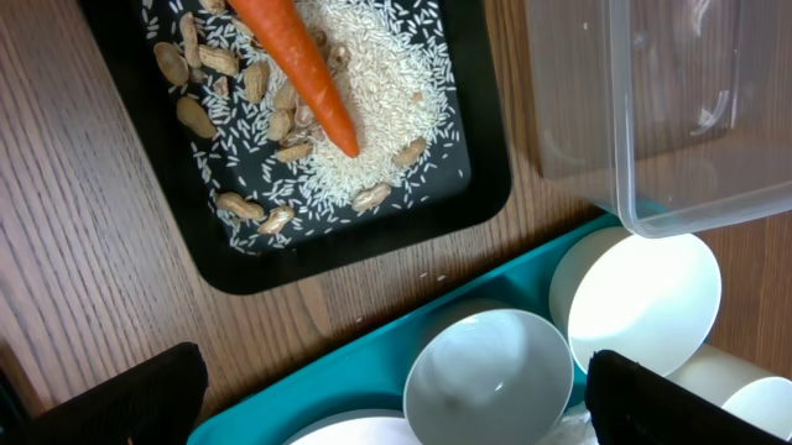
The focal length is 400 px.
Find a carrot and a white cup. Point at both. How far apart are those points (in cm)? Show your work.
Carrot: pixel (270, 17), depth ≈ 19.8 cm
White cup: pixel (636, 284), depth ≈ 31.8 cm
Gap across the image ≈ 29.5 cm
Depth gap = 31.8 − 19.8 = 12.0 cm
Total distance = √(gap across the image² + depth gap²) = √(29.5² + 12.0²) = 31.8 cm
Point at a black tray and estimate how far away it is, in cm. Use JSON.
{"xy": [243, 273], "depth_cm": 24.4}
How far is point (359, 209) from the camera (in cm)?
26.4
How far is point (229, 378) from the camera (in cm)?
28.2
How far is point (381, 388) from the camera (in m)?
0.305
